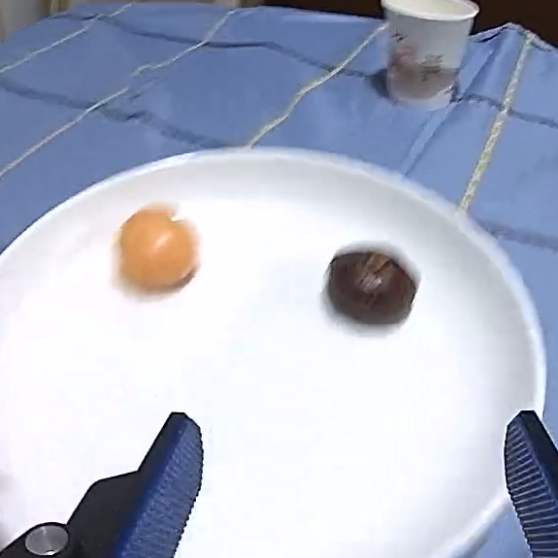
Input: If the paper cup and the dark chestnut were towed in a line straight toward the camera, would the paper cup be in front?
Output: No
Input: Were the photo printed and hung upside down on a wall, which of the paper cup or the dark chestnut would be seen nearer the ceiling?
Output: The dark chestnut
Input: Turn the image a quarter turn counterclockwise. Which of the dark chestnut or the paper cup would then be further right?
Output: The dark chestnut
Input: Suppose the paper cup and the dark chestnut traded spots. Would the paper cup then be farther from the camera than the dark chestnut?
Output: No
